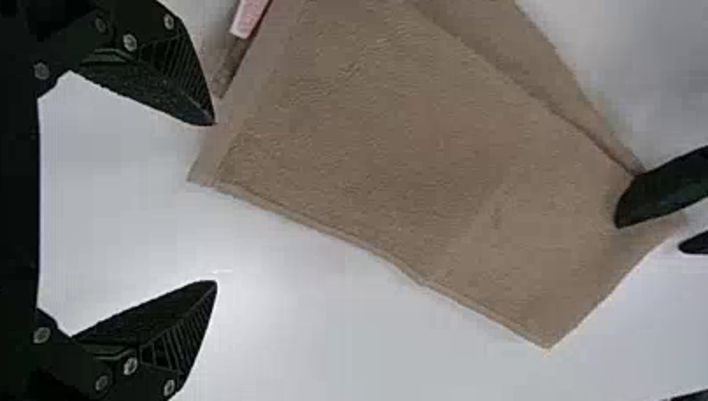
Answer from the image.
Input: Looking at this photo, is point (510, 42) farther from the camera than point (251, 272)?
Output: no
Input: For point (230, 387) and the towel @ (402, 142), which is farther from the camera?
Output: point (230, 387)
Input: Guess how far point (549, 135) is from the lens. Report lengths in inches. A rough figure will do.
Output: 11 inches
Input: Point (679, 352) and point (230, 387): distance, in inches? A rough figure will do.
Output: 21 inches
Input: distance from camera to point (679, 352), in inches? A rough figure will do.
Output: 18 inches
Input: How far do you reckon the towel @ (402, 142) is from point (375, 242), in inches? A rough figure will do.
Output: 3 inches
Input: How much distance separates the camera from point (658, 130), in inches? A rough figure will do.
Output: 12 inches
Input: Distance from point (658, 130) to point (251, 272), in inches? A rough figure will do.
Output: 14 inches
